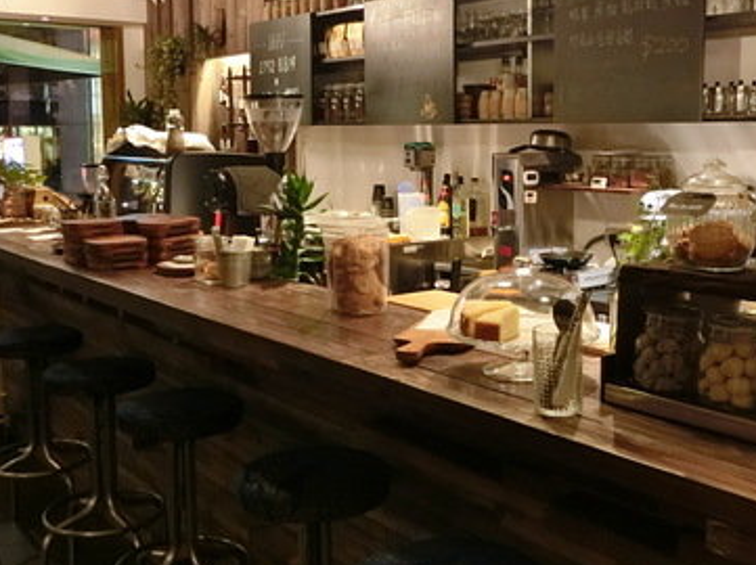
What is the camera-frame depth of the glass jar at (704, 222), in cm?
160.8
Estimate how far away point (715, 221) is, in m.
1.534
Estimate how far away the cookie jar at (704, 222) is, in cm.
160.8
